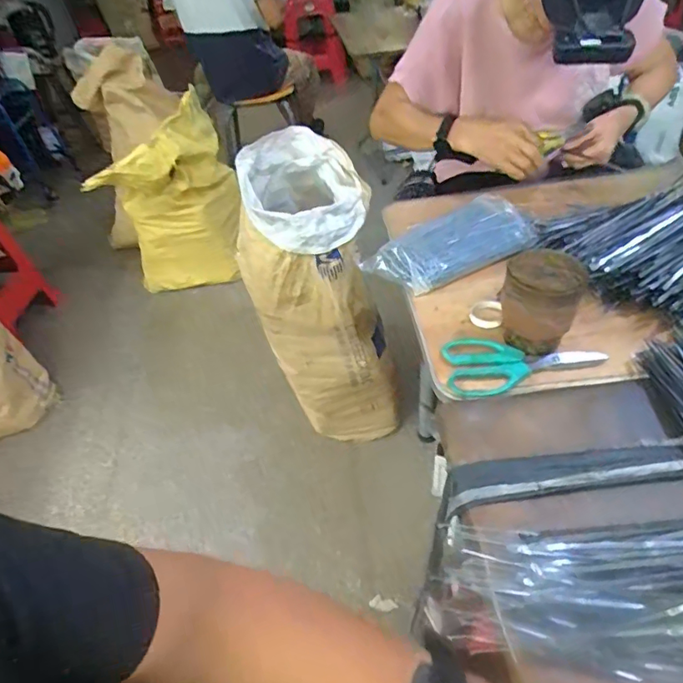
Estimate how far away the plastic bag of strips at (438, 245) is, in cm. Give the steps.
Edge pixels: (365, 272), (512, 204)
Actual span across the line of sight ≈ 24.6 cm
Apparent span = √((512 - 365)² + (272 - 204)²) = 162 px
Focal length ≈ 510 px
Depth = focal length × actual span / apparent span = 510 × 24.6 / 162 = 77.4 cm
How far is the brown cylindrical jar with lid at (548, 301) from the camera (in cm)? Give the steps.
Edge pixels: (542, 248), (542, 355)
Actual span across the line of sight ≈ 12.9 cm
Apparent span = 355 - 248 = 107 px
Depth = focal length × actual span / apparent span = 510 × 12.9 / 107 = 61.5 cm
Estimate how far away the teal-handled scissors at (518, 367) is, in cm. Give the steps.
Edge pixels: (442, 358), (608, 358)
Actual span across the line of sight ≈ 20.3 cm
Apparent span = 608 - 442 = 166 px
Depth = focal length × actual span / apparent span = 510 × 20.3 / 166 = 62.4 cm
